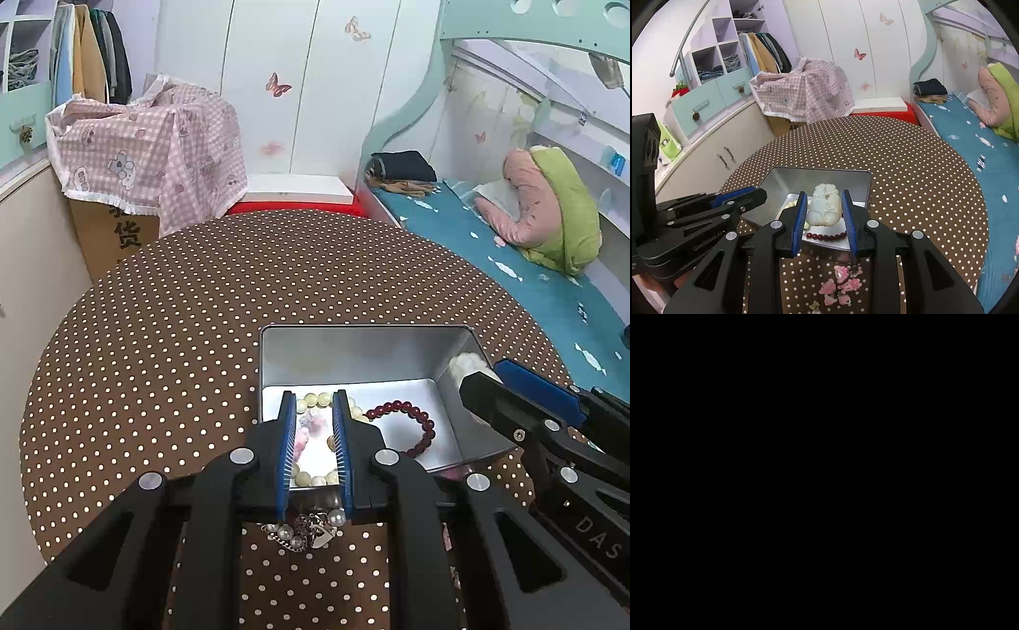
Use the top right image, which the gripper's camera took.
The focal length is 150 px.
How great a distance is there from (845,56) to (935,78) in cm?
98.6

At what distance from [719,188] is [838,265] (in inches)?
34.04

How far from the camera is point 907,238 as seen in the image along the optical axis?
0.06 m

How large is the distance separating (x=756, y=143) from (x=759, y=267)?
111.3cm

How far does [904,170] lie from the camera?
236mm

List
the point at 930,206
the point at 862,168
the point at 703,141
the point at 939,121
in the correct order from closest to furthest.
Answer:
the point at 930,206, the point at 862,168, the point at 703,141, the point at 939,121

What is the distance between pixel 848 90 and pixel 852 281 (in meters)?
1.46

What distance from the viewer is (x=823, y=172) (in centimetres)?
19.1

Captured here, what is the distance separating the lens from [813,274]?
0.15 m

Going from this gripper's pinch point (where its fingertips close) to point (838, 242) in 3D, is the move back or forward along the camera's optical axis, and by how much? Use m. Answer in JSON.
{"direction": "forward", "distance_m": 0.042}

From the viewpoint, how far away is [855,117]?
0.43 metres

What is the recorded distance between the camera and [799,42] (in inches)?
47.97

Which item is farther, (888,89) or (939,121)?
(888,89)

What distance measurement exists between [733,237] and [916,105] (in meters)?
1.53

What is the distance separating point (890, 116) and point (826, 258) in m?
1.33

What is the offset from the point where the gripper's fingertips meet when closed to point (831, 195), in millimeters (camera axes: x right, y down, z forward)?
(6, -7, -4)

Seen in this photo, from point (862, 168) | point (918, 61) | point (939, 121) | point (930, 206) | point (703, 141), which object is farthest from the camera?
point (918, 61)

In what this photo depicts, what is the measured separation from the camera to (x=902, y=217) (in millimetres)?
174

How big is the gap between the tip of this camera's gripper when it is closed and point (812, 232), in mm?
91

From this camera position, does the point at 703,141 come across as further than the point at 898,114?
No

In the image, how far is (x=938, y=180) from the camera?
0.638ft

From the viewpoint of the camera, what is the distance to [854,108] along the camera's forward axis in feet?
4.36

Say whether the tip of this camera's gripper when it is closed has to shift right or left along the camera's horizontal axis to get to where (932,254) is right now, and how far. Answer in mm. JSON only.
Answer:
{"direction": "right", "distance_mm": 49}

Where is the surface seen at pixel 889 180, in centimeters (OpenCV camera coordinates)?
(11.2, 3.3, 22.9)

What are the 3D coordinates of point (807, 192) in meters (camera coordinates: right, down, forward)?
(-0.025, 0.050, 0.237)

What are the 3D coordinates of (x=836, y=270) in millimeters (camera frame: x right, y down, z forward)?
(16, 129, 141)
